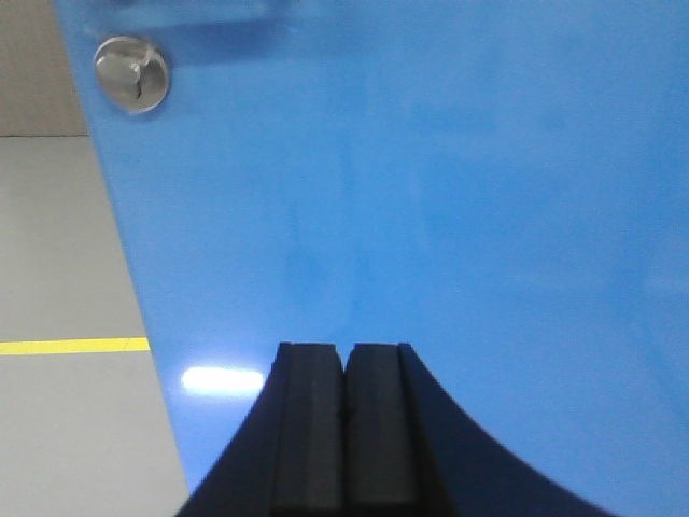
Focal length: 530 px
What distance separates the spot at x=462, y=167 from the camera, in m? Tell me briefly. From where the picture was taken, the spot at x=462, y=167 is about 0.411 metres away.
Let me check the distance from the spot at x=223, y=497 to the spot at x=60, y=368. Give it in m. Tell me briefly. From the spot at x=223, y=497 to the spot at x=60, y=368 it is 1.617 metres.
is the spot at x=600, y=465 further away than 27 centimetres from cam yes
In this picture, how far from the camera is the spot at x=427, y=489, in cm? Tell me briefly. The spot at x=427, y=489 appears at a camera distance of 7.6 centimetres.
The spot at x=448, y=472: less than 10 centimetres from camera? yes
